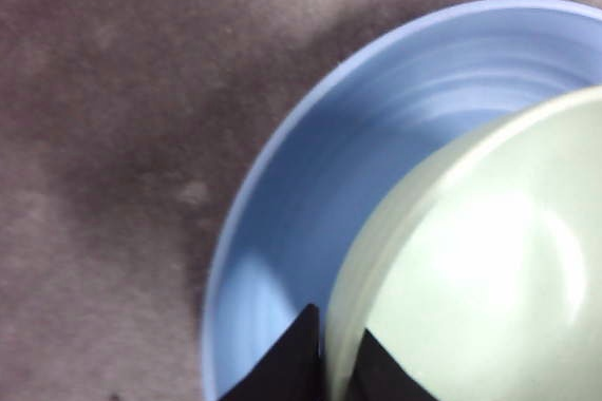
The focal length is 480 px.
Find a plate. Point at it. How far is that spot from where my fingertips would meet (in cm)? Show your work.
Where the fingertips would meet: pixel (332, 318), depth ≈ 12.3 cm
Plate: pixel (331, 183), depth ≈ 15.7 cm
Ahead = object depth - fingertip depth = 15.7 - 12.3 = 3.4 cm
Right of the fingertips ≈ 0.0 cm
Down from the fingertips ≈ -3.6 cm
Distance = sqrt(ahead^2 + right^2 + down^2) = sqrt(3.4^2 + 0.0^2 + (-3.6)^2) = 5.0 cm
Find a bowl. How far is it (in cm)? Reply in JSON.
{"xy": [510, 287], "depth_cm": 15.4}
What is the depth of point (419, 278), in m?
0.146
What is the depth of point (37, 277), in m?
0.146
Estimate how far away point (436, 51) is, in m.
0.149
